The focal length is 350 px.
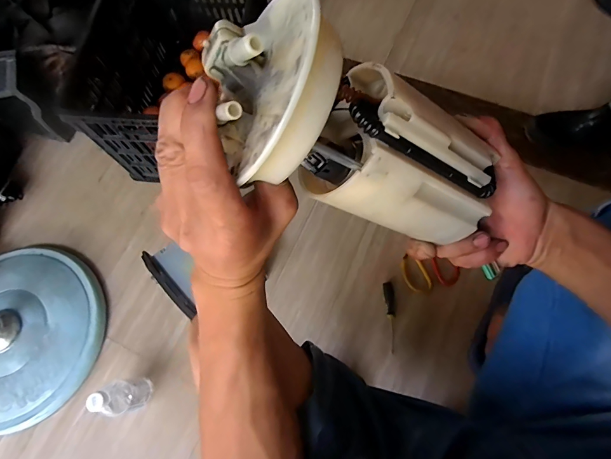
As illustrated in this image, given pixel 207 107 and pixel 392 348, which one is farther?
pixel 392 348

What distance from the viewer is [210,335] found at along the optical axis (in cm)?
27.5

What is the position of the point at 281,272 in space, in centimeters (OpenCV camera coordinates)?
(-5.7, 10.0, 82.2)

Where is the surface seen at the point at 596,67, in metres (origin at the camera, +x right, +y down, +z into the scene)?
(0.805, -0.450, 0.981)

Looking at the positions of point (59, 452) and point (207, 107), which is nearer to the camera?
point (207, 107)

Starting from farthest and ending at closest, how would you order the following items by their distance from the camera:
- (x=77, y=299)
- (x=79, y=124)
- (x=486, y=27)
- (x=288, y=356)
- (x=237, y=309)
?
(x=486, y=27)
(x=77, y=299)
(x=79, y=124)
(x=288, y=356)
(x=237, y=309)

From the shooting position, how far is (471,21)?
97.7 cm

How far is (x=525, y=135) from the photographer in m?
0.90

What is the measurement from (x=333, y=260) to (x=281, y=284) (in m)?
0.13

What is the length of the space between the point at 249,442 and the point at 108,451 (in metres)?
0.63

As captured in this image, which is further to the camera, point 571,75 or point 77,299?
point 571,75

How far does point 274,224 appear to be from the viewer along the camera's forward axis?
0.24 meters

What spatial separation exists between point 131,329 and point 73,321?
11.7 centimetres

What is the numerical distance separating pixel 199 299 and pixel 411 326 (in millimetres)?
602

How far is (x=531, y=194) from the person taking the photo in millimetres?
292

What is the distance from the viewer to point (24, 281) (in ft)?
2.62

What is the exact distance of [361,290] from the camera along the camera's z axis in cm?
80.6

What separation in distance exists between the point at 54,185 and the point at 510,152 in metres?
1.05

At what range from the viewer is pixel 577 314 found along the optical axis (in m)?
0.39

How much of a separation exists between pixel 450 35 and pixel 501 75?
177mm

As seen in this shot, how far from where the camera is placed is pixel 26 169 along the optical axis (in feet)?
3.11

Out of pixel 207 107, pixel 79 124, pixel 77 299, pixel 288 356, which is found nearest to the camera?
pixel 207 107

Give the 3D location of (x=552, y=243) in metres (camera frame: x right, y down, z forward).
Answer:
(0.215, 0.012, 0.308)
